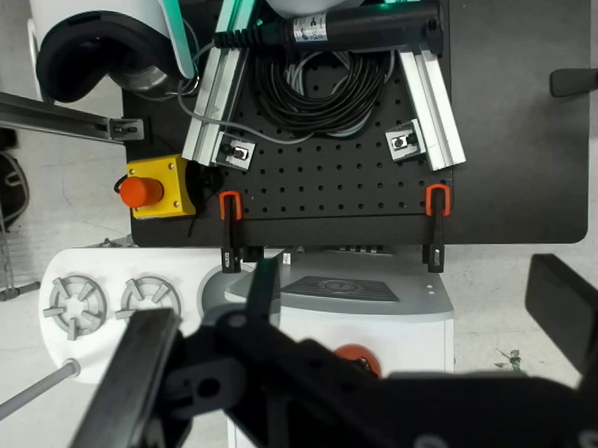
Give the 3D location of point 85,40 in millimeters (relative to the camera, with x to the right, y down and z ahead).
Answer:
(-234, -203, 516)

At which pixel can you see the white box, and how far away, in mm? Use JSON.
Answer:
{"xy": [414, 341], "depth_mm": 484}

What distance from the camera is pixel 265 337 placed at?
10.8 centimetres

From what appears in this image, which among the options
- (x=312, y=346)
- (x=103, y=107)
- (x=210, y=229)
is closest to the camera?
(x=312, y=346)

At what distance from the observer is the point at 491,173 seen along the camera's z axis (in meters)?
0.553

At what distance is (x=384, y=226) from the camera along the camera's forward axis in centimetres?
58.6

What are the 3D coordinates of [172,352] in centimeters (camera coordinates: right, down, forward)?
(-2.8, 2.9, 10.4)

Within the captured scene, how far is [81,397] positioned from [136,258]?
894 millimetres

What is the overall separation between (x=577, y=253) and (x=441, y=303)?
0.944m

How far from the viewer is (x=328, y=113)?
21.59 inches

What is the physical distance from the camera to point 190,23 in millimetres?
598

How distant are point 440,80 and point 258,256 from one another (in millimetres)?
341

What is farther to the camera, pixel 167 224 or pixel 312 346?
pixel 167 224

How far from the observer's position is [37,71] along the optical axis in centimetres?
52.9

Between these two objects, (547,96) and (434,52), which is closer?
(434,52)

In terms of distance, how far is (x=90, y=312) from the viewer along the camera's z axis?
1012 millimetres

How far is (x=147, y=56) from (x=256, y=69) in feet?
0.446

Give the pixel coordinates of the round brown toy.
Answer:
(358, 356)

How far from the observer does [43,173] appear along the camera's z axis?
61.09 inches
